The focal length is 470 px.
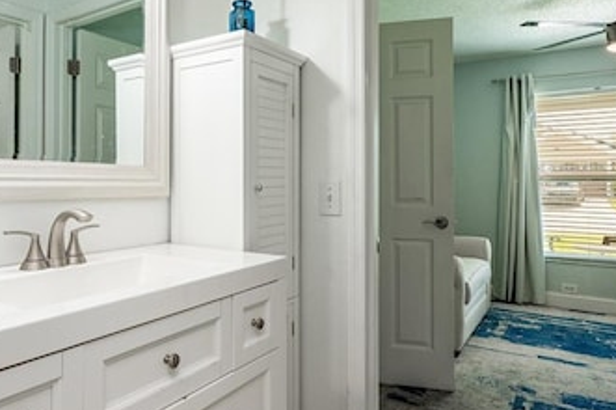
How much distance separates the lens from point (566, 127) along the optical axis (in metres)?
4.99

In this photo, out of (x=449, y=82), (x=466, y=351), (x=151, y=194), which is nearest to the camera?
(x=151, y=194)

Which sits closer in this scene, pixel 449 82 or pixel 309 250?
pixel 309 250

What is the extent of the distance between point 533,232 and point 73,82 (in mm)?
4755

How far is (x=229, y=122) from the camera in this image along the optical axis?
1.55 metres

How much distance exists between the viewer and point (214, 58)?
1.56 meters

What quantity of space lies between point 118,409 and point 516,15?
13.2ft

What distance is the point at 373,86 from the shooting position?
5.85 feet

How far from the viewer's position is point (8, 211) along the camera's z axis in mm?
1176

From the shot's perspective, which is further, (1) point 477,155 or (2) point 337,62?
(1) point 477,155

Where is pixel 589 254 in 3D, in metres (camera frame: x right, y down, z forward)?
(2.68, 0.46, 4.94)

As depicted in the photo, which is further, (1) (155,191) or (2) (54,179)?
(1) (155,191)

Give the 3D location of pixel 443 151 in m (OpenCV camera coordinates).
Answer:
(0.77, -0.32, 2.83)

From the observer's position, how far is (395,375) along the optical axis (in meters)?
2.91

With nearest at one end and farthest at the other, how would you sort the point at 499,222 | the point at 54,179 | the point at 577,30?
the point at 54,179, the point at 577,30, the point at 499,222

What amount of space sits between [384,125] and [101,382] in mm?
2376

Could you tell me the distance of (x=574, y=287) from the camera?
496cm

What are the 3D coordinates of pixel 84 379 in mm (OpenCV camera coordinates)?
(-398, 306, 805)

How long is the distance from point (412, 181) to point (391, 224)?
0.28 m

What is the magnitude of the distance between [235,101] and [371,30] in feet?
1.98

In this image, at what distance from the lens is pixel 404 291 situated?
288cm

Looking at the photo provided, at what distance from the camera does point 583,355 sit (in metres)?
3.62

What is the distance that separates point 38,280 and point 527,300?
4.92 m
